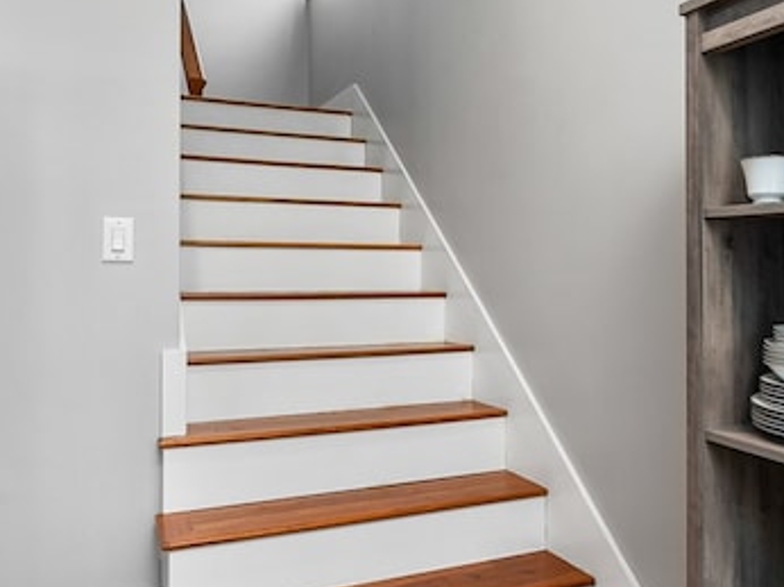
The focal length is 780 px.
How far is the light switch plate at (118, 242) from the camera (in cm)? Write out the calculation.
Edges: (118, 216), (118, 262)
Real size ≈ 11.9 cm
Size in pixels = 262 − 216 = 46 px
Distance from the camera = focal length × real size ÷ size in pixels = 780 × 11.9 ÷ 46 = 201.8 cm
